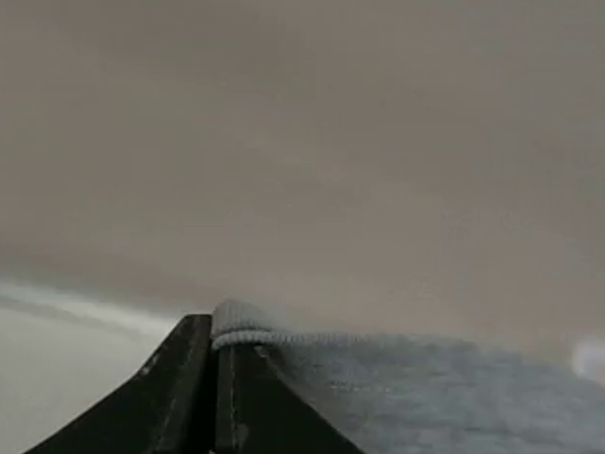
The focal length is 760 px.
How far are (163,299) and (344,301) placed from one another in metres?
0.162

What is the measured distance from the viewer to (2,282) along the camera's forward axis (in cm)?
56.7

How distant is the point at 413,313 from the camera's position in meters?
0.705

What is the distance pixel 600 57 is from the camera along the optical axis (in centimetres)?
47.7

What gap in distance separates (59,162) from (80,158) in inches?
0.61

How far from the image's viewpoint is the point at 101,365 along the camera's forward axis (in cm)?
56.6

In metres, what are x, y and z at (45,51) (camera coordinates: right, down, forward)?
(-0.153, -0.105, 0.442)

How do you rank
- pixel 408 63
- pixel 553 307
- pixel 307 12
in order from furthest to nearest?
1. pixel 553 307
2. pixel 408 63
3. pixel 307 12

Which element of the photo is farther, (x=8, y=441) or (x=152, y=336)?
(x=152, y=336)

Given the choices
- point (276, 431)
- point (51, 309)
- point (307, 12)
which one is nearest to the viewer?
point (276, 431)

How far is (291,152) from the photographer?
20.64 inches

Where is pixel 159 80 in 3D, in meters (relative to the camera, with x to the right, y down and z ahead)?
(-0.089, -0.091, 0.466)

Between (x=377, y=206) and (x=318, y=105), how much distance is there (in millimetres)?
116

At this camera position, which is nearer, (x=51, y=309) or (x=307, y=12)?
(x=307, y=12)

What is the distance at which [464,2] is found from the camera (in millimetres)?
438

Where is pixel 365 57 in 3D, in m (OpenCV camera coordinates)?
(0.037, -0.102, 0.464)

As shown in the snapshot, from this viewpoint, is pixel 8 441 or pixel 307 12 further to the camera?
pixel 8 441

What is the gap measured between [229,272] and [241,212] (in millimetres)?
80

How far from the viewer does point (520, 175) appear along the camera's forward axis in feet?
1.839

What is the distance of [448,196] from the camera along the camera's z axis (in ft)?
1.889

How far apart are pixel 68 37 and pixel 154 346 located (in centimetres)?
26.5

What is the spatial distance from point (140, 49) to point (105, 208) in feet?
0.506

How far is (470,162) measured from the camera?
0.545m
